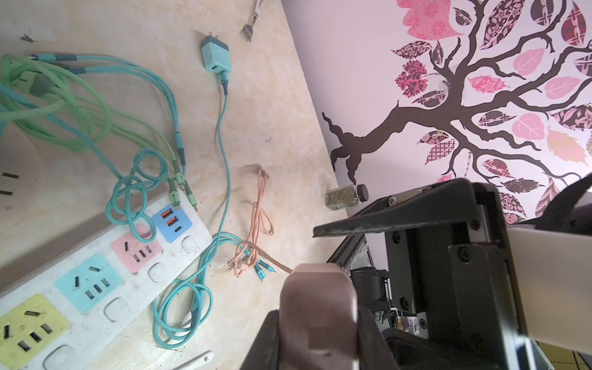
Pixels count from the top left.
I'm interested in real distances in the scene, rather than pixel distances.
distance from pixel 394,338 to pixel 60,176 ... 30.9 centimeters
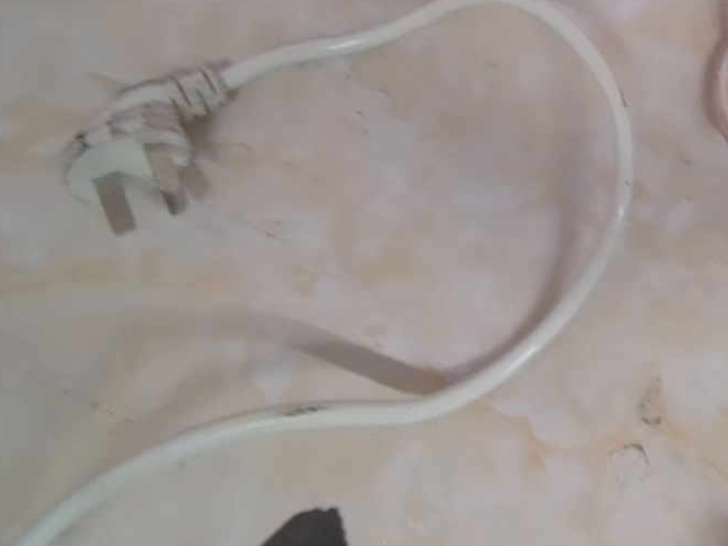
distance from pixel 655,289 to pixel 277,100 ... 14.6 centimeters
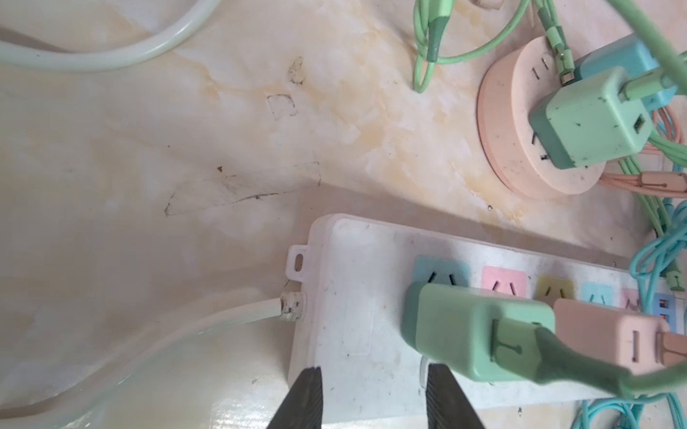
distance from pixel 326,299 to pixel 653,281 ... 22.7 centimeters
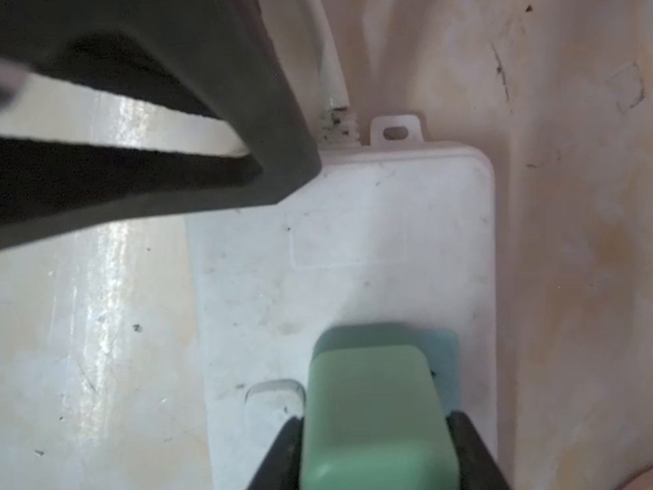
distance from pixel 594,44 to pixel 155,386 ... 17.3 centimeters
